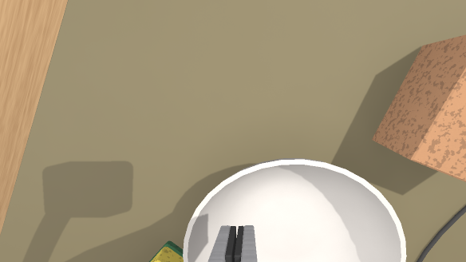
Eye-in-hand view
Prompt: Say whether the arm needs to shift left or right to align with the box near [456, 111].
Response: right

Prompt: side-to-side offset of the bowl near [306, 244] from fingertips
Roughly is fine.
Response: 48 millimetres to the right

Prompt: Distance from the jaw tips to the box near [456, 111] along the approach axis? Roughly is fine.
Response: 21 millimetres

Prompt: How far would the fingers have to move in a straight line to touch the spot at [452, 156]? Roughly is fine.
Response: 117 millimetres

Prompt: how far left right up down to get on the spot at [409, 172]
Roughly is fine.
Response: 121 millimetres to the right, 11 millimetres up

Prompt: how far do the fingers have to go forward to get to the bowl
Roughly is fine.
Response: 67 millimetres

Prompt: Along the approach axis only, how far from the fingertips to the spot at [409, 172]? Roughly is fine.
Response: 68 millimetres

